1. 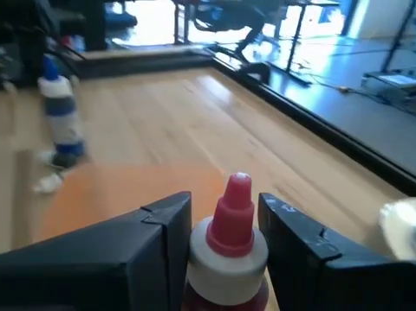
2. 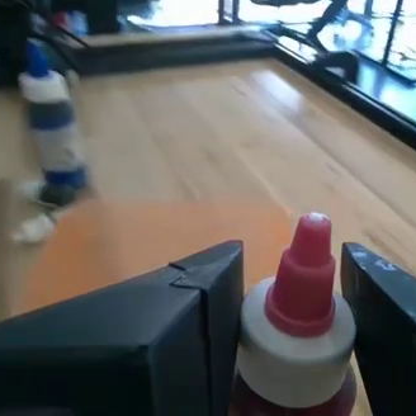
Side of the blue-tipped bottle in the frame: left.
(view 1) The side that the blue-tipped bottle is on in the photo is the left.
